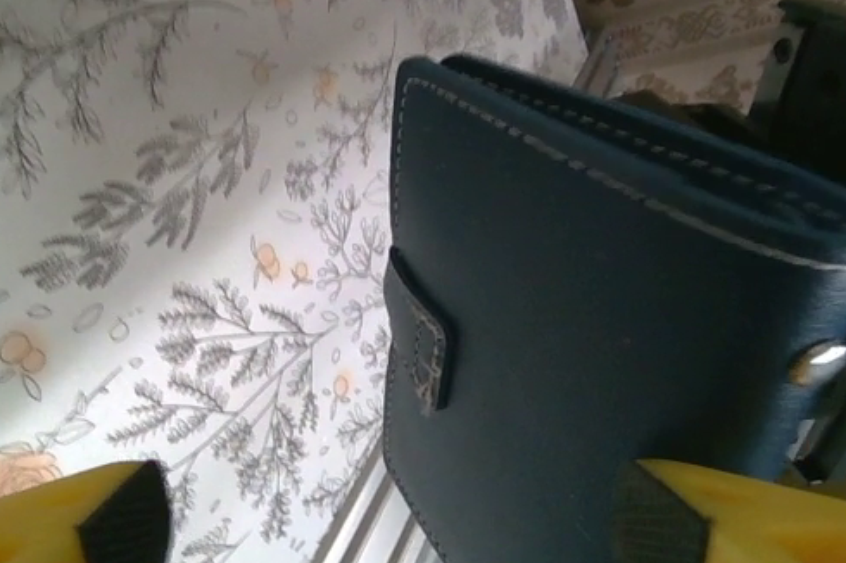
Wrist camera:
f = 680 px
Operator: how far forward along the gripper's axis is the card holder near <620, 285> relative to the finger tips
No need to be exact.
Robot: 11 mm
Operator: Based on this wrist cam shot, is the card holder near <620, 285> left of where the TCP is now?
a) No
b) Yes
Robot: a
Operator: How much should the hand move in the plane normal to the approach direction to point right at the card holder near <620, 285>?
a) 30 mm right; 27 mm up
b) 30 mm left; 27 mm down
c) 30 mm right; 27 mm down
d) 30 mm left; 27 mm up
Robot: a
